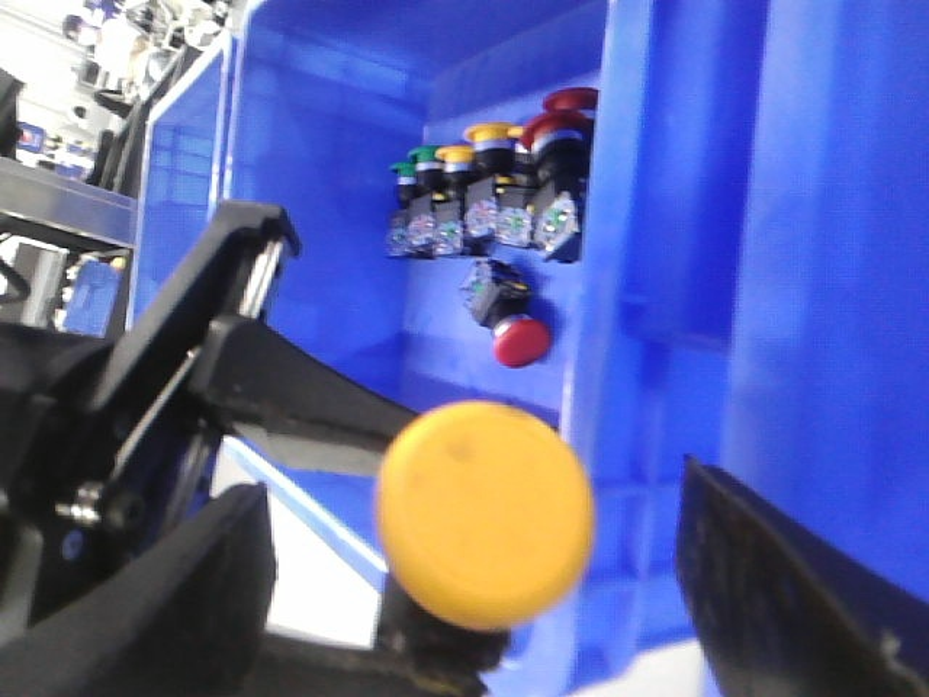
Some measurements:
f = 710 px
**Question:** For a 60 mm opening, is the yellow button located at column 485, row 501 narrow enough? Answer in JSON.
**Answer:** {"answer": true}

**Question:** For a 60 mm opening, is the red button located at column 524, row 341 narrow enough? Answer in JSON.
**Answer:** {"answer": true}

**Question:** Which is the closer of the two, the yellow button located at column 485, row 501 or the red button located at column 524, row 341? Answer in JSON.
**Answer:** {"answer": "yellow button"}

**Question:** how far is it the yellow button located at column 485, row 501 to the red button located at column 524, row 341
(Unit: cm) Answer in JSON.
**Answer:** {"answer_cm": 32.7}

